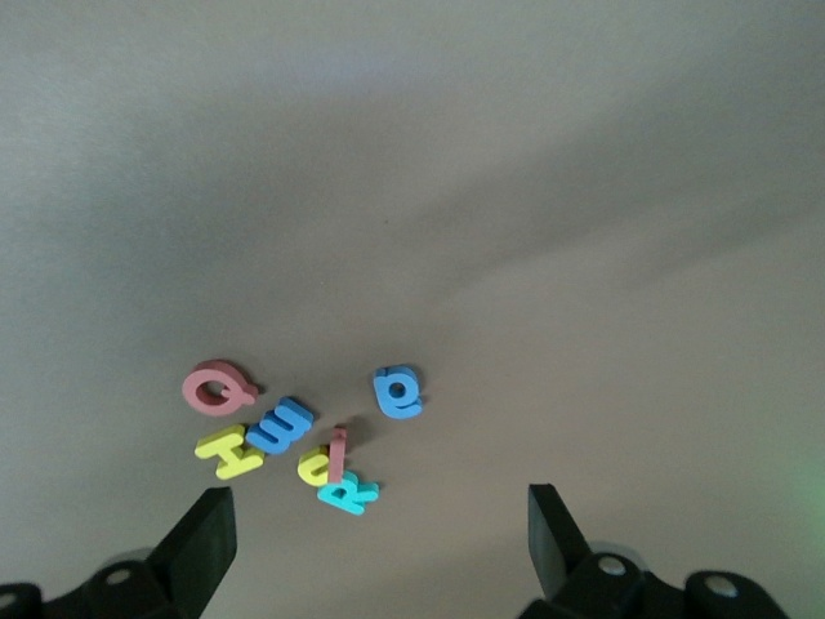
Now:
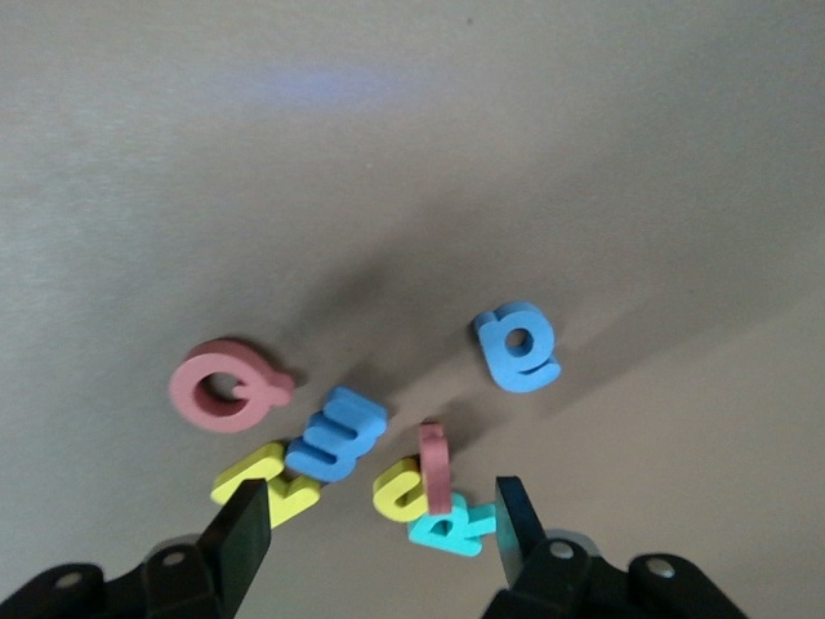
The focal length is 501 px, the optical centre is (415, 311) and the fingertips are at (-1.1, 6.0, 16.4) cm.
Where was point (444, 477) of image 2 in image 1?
[340, 462]
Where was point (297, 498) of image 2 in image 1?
[248, 461]
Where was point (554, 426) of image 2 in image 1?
[417, 440]
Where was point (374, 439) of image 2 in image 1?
[303, 432]
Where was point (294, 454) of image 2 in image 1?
[251, 434]
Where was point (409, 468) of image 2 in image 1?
[322, 452]
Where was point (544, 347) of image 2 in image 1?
[412, 395]
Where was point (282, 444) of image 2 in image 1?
[245, 426]
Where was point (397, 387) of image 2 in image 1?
[322, 402]
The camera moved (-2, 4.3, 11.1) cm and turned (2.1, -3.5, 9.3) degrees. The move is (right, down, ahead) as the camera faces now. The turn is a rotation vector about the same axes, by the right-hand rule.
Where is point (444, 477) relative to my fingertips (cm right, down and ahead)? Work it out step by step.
Same point in image 1: (340, 462)
Lens distortion: small
With the camera's turn undone = (340, 462) rotated by (-2.1, 3.5, -9.3) degrees = (397, 489)
Disparity in x = 397 - 444 = -47 px
Pixels from centre = 397 - 415 = -18 px
Depth = (focal length * move right - pixels from centre * move ahead) / disparity = (501 * (-2) - (-18) * 11.1) / (-47) = (-1002 - (-199.8)) / (-47) = -802.2 / (-47) = 17.1 cm
Right of the camera = (x - centre x) * depth / focal length = (444 - 415) * 17.1 / 501 = 1.0 cm
Down from the camera = (y - centre y) * depth / focal length = (477 - 311) * 17.1 / 501 = 5.7 cm
From the fingertips = (right, down, depth) - fingertips = (1.0, 5.7, 17.1) - (-1.1, 6.0, 16.4) = (2.1, -0.3, 0.7) cm
If I closed now, would that point be between the fingertips? maybe
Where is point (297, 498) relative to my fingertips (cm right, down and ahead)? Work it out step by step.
Same point in image 1: (248, 461)
Lens distortion: small, but the parallax is too slight for a reliable depth
Estimated depth ≈ 19.0 cm
Right of the camera = (x - centre x) * depth / focal length = (297 - 415) * 19.0 / 501 = -4.5 cm
Down from the camera = (y - centre y) * depth / focal length = (498 - 311) * 19.0 / 501 = 7.1 cm
From the fingertips = (right, down, depth) - fingertips = (-4.5, 7.1, 19.0) - (-1.1, 6.0, 16.4) = (-3.4, 1.1, 2.6) cm
If I closed now, would that point be between the fingertips? no
